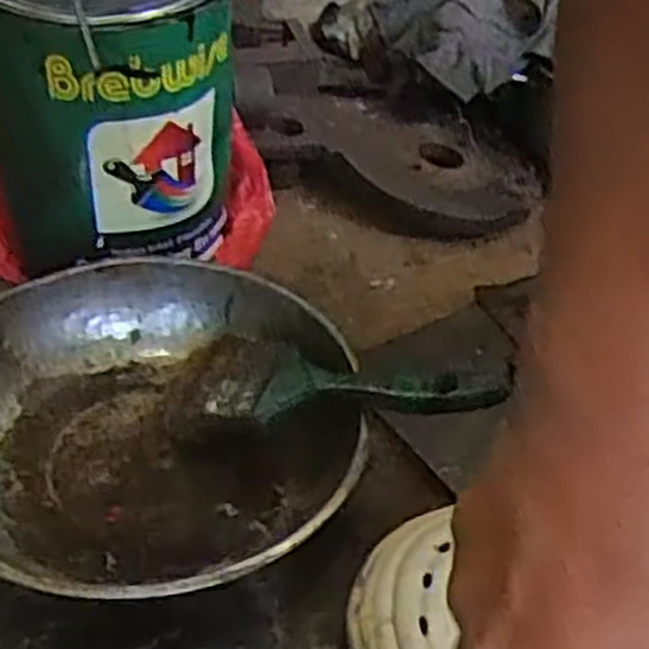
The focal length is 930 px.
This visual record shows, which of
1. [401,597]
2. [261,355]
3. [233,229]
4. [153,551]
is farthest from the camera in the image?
[233,229]

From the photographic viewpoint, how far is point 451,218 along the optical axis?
0.753 metres

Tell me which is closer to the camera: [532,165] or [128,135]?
[128,135]

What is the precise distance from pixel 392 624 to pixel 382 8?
2.483 ft

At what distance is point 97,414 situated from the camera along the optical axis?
0.583 metres

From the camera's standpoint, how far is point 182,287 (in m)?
0.620

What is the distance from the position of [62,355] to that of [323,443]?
0.629 ft

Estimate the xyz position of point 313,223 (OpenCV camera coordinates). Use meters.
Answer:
(-0.009, -0.083, 0.769)

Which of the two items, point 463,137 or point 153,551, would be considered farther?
point 463,137

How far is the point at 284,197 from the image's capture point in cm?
77.7

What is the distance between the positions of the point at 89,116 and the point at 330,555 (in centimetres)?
30.1

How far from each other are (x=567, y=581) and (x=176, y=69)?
438 millimetres

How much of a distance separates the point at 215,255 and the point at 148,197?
96 mm

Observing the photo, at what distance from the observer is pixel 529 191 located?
79.3 centimetres

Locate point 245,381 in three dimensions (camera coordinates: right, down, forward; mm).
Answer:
(-48, 34, 558)

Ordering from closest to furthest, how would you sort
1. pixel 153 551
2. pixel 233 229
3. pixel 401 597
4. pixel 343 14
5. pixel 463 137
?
pixel 401 597 → pixel 153 551 → pixel 233 229 → pixel 463 137 → pixel 343 14

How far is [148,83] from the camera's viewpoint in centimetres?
56.6

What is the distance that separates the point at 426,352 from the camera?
631 mm

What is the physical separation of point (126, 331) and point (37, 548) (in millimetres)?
170

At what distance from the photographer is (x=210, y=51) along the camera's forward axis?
58.9cm

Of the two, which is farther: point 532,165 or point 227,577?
point 532,165

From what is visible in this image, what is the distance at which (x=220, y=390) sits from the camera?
558 mm

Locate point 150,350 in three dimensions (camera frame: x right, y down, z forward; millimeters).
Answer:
(-116, 17, 617)
